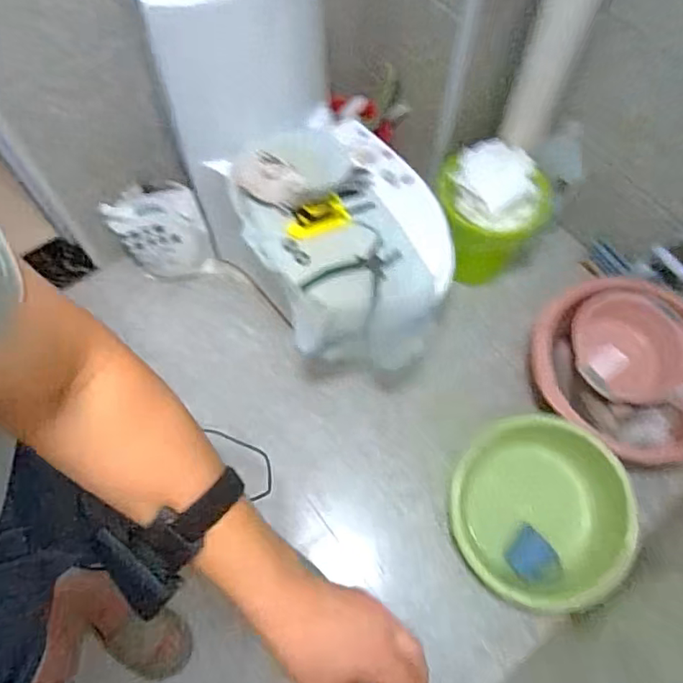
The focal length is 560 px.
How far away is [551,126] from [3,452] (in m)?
1.32

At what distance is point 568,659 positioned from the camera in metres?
1.04

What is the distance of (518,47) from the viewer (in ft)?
3.97

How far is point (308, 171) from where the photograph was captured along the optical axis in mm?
1152

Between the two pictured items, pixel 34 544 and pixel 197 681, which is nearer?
pixel 34 544

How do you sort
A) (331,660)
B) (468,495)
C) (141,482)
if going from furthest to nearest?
(468,495), (331,660), (141,482)

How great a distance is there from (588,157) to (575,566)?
91.0 centimetres

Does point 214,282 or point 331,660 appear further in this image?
point 214,282

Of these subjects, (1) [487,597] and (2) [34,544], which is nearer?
(2) [34,544]

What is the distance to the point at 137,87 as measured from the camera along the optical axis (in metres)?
1.13

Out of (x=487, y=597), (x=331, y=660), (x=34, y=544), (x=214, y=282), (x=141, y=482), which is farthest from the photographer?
(x=214, y=282)

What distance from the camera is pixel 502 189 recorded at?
1227 mm

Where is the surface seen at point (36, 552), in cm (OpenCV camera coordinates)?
(-26.5, 18.3, 50.4)

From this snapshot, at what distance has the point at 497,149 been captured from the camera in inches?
49.16

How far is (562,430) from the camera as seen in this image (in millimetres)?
1130

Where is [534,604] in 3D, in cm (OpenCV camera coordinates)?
(36.1, 49.0, 103.6)

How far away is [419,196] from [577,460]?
61.9 cm

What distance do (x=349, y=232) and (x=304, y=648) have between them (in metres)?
0.74

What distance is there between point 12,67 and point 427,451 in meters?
1.08

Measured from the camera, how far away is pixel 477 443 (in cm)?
119.9

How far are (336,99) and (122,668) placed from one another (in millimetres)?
1372

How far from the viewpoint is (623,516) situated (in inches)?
41.03

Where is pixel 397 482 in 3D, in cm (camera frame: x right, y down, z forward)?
(12.4, 30.5, 121.1)
